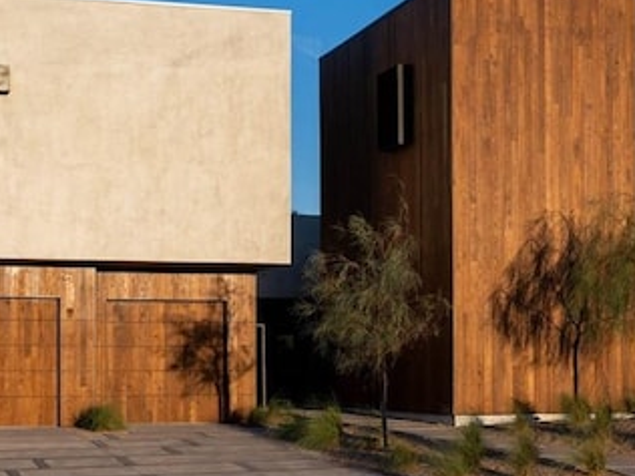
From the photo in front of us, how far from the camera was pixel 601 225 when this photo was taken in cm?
2490

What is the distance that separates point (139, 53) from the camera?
25777 millimetres

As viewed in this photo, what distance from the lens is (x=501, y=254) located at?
2511cm

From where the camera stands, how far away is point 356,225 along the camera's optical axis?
903 inches

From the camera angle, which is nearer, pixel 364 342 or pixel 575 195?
pixel 364 342

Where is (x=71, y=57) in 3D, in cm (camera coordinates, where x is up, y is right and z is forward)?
(354, -482, 2536)

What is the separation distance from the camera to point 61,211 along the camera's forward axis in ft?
82.2

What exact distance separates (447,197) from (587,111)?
349cm

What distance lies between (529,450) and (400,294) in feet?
11.7

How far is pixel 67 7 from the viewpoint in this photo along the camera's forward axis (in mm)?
25437

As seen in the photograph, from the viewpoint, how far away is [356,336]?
67.4ft

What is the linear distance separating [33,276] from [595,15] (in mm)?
12263

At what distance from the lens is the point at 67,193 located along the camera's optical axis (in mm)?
25124

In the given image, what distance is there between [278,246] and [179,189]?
231 cm

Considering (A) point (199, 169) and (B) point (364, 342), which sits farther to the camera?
(A) point (199, 169)

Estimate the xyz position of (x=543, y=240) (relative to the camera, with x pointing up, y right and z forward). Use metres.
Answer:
(-0.05, 4.38, 25.38)

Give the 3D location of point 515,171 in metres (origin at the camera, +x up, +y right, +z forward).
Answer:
(1.27, 3.81, 25.32)

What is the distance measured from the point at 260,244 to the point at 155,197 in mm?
2332

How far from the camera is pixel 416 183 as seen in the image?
26.4 m

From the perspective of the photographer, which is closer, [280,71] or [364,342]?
[364,342]

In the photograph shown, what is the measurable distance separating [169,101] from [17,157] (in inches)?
128
